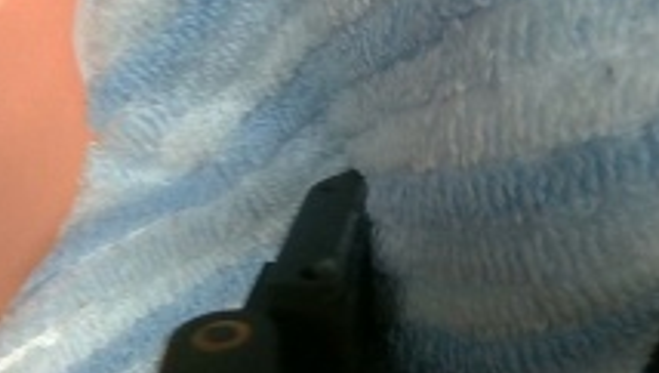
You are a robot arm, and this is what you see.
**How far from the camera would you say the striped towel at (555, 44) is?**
7.2cm.

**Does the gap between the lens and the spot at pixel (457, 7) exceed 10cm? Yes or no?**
No.

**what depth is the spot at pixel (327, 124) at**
9.9cm.

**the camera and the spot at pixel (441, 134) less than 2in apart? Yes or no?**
No.

